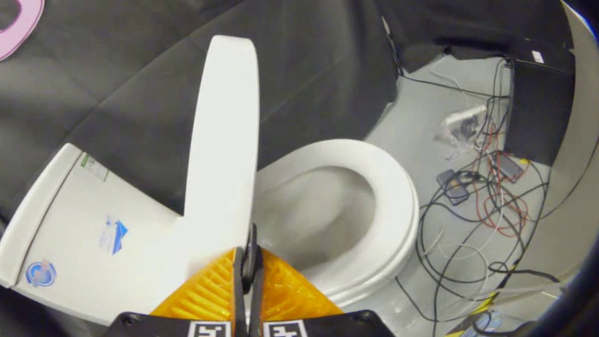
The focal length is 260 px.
At what distance from the camera does the toilet bowl at (323,214) appear? Roughly is fine. Say it as you would aloud. Answer: Four hundred eighty millimetres.
What's the camera's distance to point (135,186)? Roughly is fine. Say it as you would aloud. Answer: Six hundred five millimetres.
Which is nearer to us in this shot, point (58,229) or the raised toilet lid at (223,143)? Answer: The raised toilet lid at (223,143).
Depth estimate for point (232,235), please. Roughly is fine. Say it as you would aloud. Answer: One hundred twenty-seven millimetres.
Checking: how far is point (52,166) from my camera right now? Roughly is fine. Say it as you would aloud. Answer: Two hundred seventy-three millimetres.
I'd like to know how much farther point (420,100) is than point (308,111) from where the camera is. Roughly is fine. Say it as you would aloud. Answer: One hundred thirty-six millimetres.
